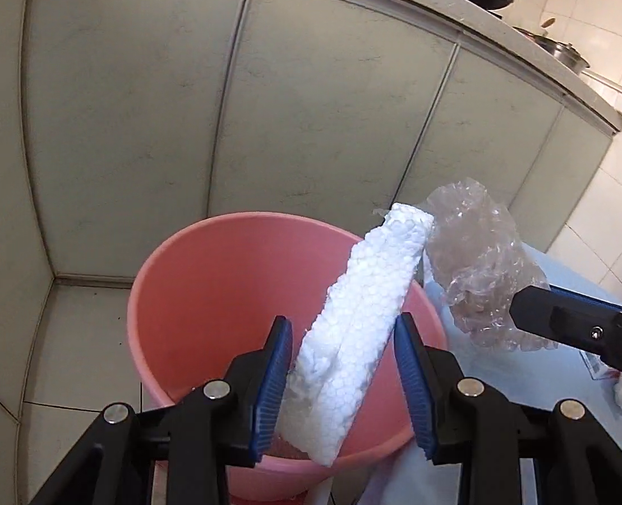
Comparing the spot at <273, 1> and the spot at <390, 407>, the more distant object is the spot at <273, 1>.
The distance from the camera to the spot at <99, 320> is 0.654 meters.
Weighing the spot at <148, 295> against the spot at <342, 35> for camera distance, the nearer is the spot at <148, 295>.
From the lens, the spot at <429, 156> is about 0.685 meters away.
